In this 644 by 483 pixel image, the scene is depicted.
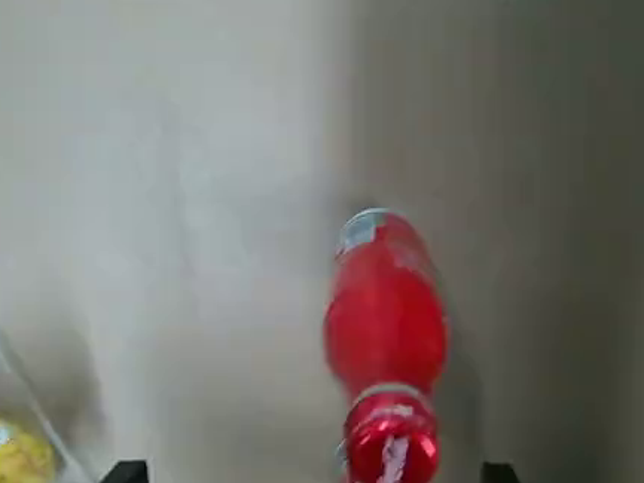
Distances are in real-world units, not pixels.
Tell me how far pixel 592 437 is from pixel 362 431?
0.895ft

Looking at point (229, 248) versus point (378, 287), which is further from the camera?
point (229, 248)

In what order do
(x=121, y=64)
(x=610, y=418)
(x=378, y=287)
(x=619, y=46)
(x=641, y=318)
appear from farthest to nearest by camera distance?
(x=610, y=418) > (x=641, y=318) > (x=121, y=64) > (x=619, y=46) > (x=378, y=287)

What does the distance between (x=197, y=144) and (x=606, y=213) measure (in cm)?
23.2

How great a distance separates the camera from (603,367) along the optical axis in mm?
350

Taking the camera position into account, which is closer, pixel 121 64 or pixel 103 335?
pixel 121 64

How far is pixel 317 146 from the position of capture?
1.054 ft

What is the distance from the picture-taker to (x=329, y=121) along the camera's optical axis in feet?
1.038

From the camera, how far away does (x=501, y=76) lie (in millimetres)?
302

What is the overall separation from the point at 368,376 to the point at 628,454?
282 millimetres

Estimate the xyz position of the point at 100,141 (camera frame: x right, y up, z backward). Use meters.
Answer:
(-0.123, 0.055, -0.330)

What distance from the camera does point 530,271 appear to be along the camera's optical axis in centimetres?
33.4

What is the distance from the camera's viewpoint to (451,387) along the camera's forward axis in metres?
0.363

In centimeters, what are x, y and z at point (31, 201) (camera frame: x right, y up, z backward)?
(-16.8, 2.3, -34.5)

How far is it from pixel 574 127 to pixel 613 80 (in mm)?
29

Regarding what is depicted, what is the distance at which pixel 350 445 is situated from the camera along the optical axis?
0.550ft

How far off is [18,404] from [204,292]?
16.2 cm

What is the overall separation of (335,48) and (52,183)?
17.8cm

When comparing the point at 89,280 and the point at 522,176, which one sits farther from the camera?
the point at 89,280

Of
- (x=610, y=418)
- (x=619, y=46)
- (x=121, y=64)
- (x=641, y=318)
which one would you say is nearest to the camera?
(x=619, y=46)

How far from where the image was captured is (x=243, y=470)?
397 mm

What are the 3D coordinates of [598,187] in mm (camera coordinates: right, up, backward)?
(154, 30, -315)

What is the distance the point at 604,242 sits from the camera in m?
0.325
